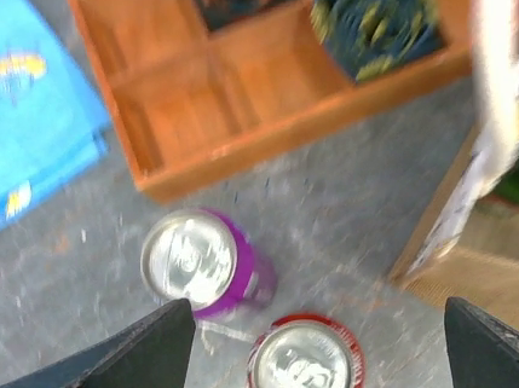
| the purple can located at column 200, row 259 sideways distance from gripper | 65 millimetres to the left |
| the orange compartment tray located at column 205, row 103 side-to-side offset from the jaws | 96 millimetres to the left |
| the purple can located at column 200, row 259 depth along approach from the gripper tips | 81 millimetres |
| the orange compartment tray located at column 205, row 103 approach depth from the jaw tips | 265 millimetres |
